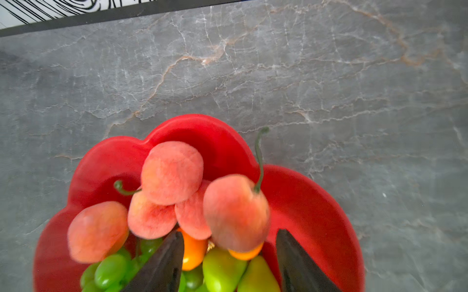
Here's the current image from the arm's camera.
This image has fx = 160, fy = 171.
Using the camera on the wrist, should the hand be nudged up or down to point right at the peach at (235, 212)?
Answer:
up
How far to the left or right of where the gripper is pointing is the peach at (235, 212)? Report lengths in inches.
Answer:
0.2 inches right
